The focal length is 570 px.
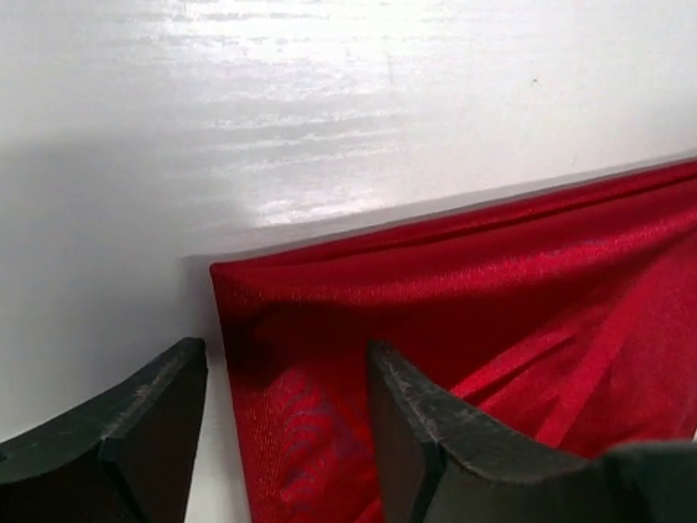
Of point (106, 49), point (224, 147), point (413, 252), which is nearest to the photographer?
point (106, 49)

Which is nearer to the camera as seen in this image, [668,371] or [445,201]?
[445,201]

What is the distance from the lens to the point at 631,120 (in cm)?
19.5

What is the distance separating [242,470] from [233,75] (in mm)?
114

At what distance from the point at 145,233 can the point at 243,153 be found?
1.16 inches

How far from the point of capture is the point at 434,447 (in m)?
0.079

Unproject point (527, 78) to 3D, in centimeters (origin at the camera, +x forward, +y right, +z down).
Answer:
(16.7, 5.0, -5.2)

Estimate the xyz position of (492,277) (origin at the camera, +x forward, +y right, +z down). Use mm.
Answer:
(179, 44, 5)

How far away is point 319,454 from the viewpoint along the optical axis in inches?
7.01

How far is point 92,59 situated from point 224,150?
1.31 inches

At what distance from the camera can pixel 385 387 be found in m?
0.110

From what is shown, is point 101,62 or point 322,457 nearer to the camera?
point 101,62

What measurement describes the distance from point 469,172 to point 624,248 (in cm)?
7.4

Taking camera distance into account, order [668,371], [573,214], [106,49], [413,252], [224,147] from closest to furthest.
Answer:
1. [106,49]
2. [224,147]
3. [413,252]
4. [573,214]
5. [668,371]

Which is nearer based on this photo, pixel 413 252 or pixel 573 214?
pixel 413 252

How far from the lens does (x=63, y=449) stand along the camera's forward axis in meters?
0.075

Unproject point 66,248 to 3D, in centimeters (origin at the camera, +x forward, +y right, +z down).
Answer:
(12.1, -6.2, -0.3)

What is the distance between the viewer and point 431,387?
106 millimetres

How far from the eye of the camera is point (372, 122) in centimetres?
14.7

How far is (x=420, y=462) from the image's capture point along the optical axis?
79 millimetres

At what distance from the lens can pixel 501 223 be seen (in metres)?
0.179

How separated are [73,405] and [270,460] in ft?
0.206

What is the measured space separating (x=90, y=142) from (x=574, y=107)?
0.459ft
